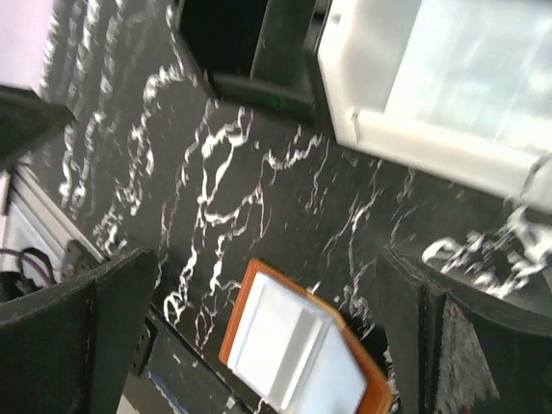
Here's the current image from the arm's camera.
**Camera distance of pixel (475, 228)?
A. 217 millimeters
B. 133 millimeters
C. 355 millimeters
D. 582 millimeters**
A.

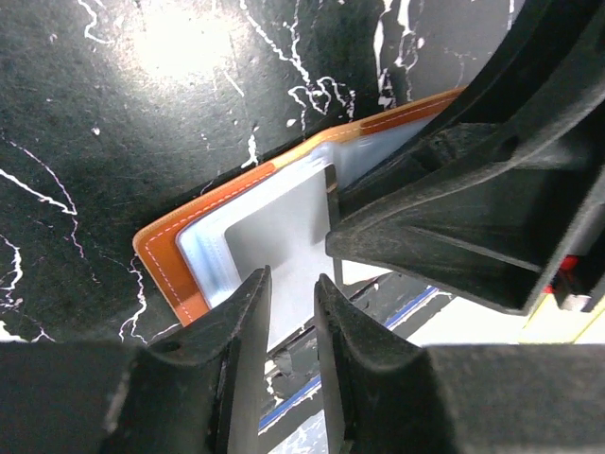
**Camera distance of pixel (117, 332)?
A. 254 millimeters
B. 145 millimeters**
B.

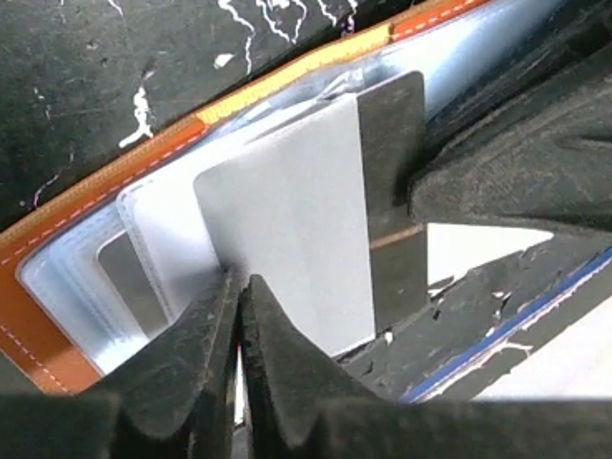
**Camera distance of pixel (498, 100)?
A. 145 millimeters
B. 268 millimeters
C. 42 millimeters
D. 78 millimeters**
A.

